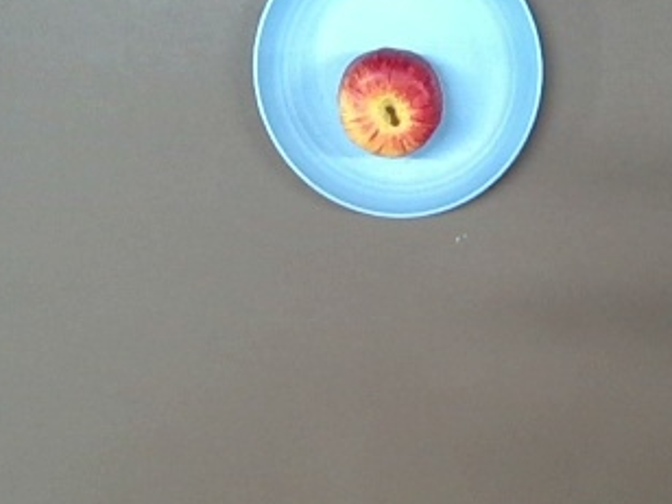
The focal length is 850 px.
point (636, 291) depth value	62.0cm
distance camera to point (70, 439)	73.6cm
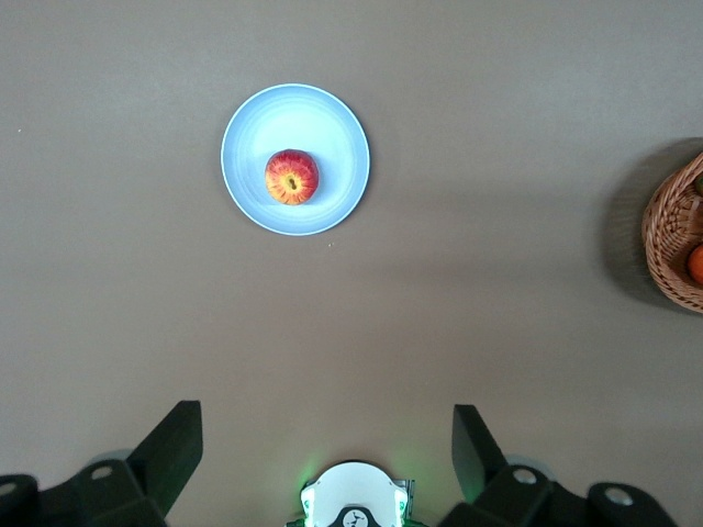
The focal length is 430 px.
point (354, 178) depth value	58.9cm
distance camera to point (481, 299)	65.6cm
